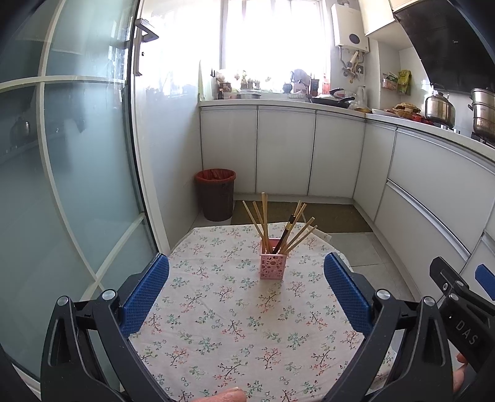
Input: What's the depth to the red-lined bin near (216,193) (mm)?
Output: roughly 1160 millimetres
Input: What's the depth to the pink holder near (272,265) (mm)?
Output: roughly 497 millimetres
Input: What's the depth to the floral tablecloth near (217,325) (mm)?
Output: roughly 383 millimetres
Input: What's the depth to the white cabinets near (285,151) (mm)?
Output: roughly 1286 millimetres
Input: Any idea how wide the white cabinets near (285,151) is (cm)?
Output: roughly 39.0 centimetres
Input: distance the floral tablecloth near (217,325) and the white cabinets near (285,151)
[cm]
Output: roughly 115.8 centimetres
